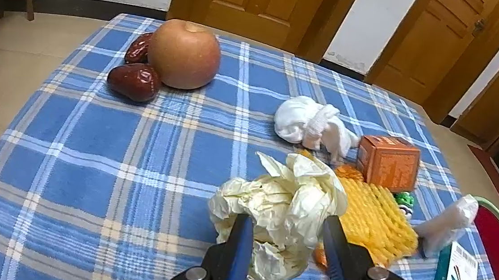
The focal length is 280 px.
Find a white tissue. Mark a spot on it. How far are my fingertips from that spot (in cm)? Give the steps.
Where the fingertips would meet: at (290, 223), depth ~ 13.1 cm
White tissue: at (310, 124), depth ~ 25.2 cm
Forward = object depth - fingertip depth = 25.2 - 13.1 = 12.1 cm
Right of the fingertips ~ 1.8 cm
Down from the fingertips ~ -6.1 cm
Straight-line distance = sqrt(forward**2 + right**2 + down**2) = sqrt(12.1**2 + 1.8**2 + (-6.1)**2) = 13.7 cm
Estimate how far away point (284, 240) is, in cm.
11.0
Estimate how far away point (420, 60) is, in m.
1.985
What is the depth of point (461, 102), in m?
2.098
